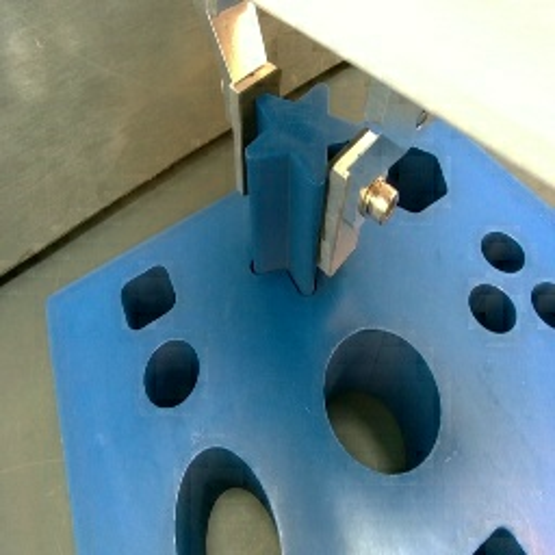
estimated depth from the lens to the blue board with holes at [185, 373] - 15.9 cm
